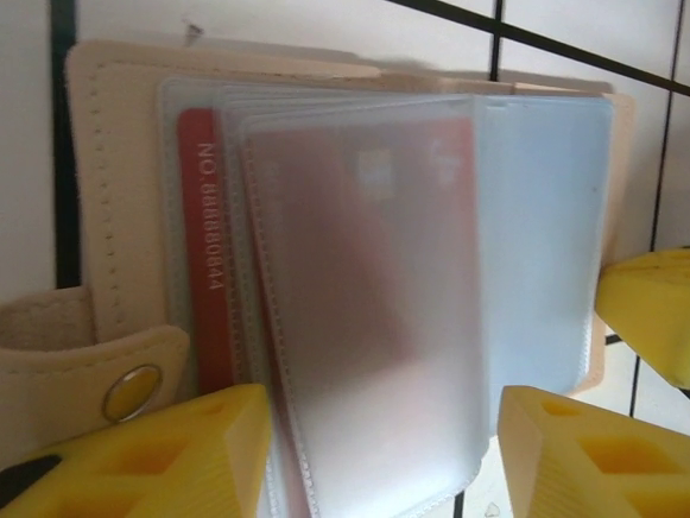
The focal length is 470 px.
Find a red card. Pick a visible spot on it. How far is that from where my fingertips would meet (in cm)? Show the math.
Where the fingertips would meet: pixel (384, 406), depth ≈ 9.4 cm
Red card: pixel (204, 292), depth ≈ 8.3 cm
Ahead = object depth − fingertip depth = 8.3 − 9.4 = -1.1 cm
Right of the fingertips ≈ -3.2 cm
Down from the fingertips ≈ -2.4 cm
Straight-line distance = √(ahead² + right² + down²) = √((-1.1)² + (-3.2)² + (-2.4)²) = 4.1 cm
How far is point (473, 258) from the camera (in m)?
0.12
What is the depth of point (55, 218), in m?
0.08
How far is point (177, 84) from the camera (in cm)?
8.1
